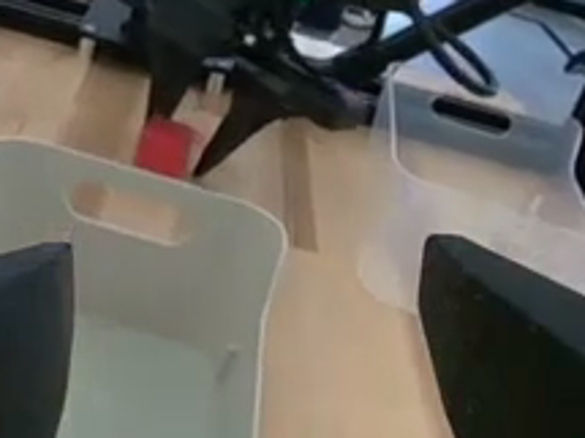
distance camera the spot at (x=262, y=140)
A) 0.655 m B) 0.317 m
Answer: A) 0.655 m
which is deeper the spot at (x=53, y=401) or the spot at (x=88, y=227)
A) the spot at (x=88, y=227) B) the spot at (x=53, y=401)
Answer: A) the spot at (x=88, y=227)
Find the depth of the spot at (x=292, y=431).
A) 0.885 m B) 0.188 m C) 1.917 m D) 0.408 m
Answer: D) 0.408 m
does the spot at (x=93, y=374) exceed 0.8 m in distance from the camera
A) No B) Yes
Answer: A) No
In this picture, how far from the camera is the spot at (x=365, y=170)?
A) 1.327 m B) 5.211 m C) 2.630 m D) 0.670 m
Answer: D) 0.670 m
